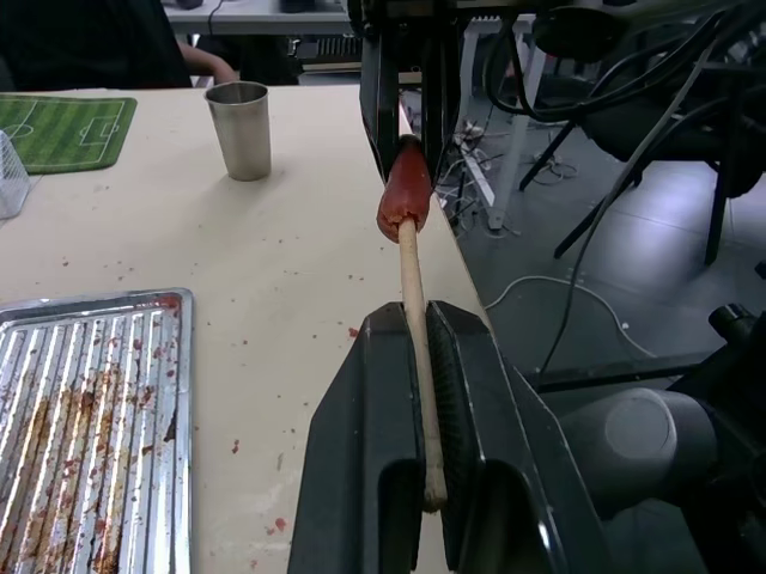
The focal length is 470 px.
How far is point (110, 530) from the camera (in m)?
0.234
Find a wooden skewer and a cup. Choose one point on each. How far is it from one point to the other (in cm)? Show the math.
Wooden skewer: at (413, 293), depth ≈ 10.0 cm
Cup: at (239, 129), depth ≈ 46.4 cm
Difference across the image ≈ 21.3 cm
Depth difference = 46.4 - 10.0 = 36.4 cm
Straight-line distance = sqrt(difference across the image^2 + depth difference^2) = sqrt(21.3^2 + 36.4^2) = 42.2 cm
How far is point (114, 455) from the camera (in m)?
0.263
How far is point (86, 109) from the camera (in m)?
0.617
